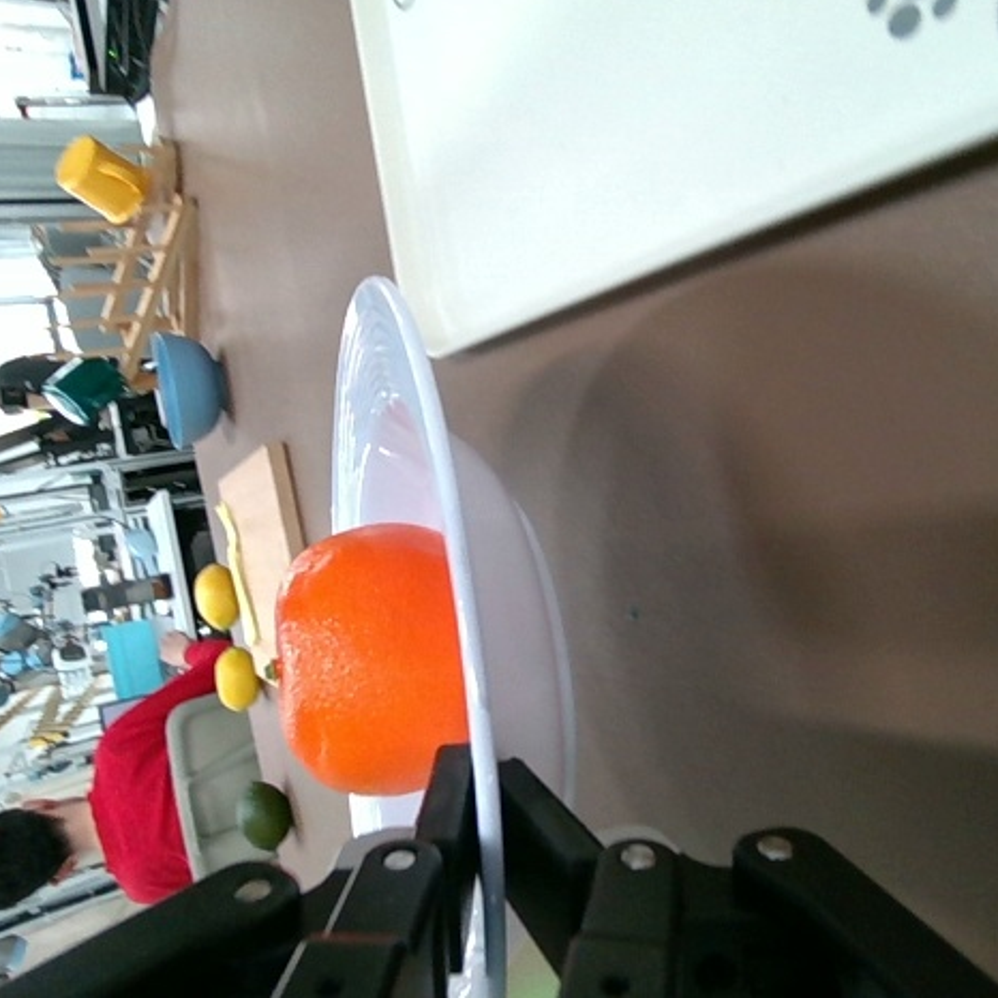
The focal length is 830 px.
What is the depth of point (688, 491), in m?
0.254
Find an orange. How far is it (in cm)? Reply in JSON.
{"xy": [369, 671], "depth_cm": 19.7}
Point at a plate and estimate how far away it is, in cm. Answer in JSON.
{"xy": [403, 472], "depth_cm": 27.3}
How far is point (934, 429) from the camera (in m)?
0.179
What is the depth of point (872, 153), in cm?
17.8
